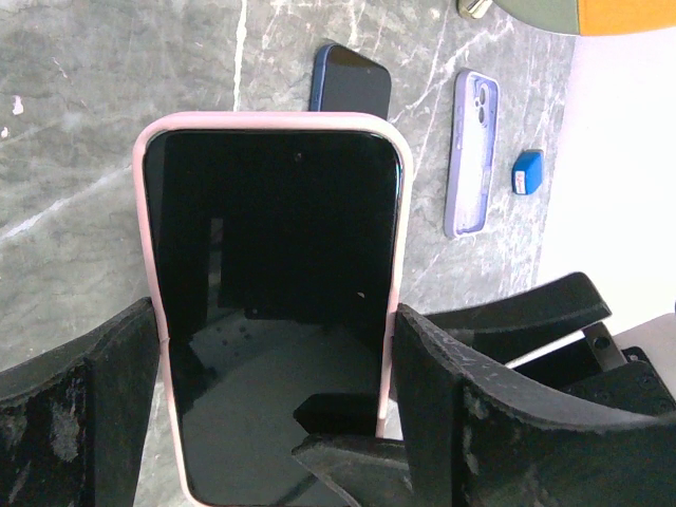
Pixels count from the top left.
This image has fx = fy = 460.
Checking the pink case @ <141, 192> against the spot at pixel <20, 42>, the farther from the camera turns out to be the spot at pixel <20, 42>.
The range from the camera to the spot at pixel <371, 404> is 15.3 centimeters.
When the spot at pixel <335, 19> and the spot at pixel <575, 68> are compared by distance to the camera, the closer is the spot at pixel <335, 19>.
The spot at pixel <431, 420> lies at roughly 10.4 centimeters from the camera.
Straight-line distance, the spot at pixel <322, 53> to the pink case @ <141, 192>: 18.9 centimeters.
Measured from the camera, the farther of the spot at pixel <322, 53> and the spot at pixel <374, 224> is the spot at pixel <322, 53>.
